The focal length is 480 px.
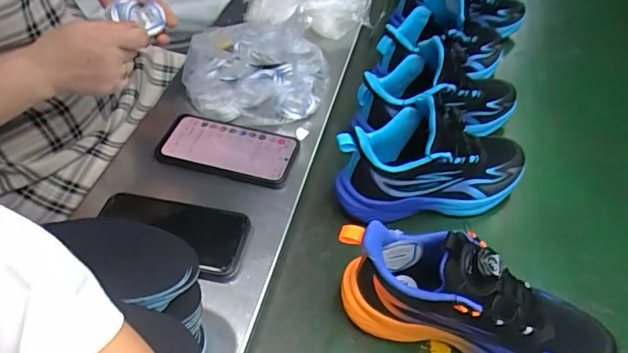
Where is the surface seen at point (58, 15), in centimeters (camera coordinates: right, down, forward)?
(-31.6, -19.9, 59.1)

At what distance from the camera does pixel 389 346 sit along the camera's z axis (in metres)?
0.468

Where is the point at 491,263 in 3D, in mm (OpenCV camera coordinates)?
(145, 71, 389)

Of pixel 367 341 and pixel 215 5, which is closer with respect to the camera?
pixel 367 341

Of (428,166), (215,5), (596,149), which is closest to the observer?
(428,166)

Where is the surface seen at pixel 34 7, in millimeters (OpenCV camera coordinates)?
(-321, -194, 549)

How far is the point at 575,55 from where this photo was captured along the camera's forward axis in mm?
832

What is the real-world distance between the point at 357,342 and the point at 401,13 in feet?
1.841

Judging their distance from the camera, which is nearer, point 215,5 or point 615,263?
point 615,263

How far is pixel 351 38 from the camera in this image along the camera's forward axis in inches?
31.49

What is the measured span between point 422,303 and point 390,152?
210mm

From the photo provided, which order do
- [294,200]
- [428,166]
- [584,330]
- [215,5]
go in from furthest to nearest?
[215,5], [294,200], [428,166], [584,330]

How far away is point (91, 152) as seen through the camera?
2.160 feet

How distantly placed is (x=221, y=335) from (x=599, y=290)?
40.7cm

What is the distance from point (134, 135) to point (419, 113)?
0.496 metres

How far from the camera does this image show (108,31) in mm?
506

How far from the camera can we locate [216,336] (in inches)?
17.77

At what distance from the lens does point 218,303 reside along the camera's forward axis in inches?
18.49

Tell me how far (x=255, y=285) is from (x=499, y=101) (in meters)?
0.414

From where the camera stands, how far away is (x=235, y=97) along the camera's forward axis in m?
0.664

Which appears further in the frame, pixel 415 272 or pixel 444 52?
pixel 444 52

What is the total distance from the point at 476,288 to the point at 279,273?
216 mm

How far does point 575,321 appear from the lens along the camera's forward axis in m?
0.433
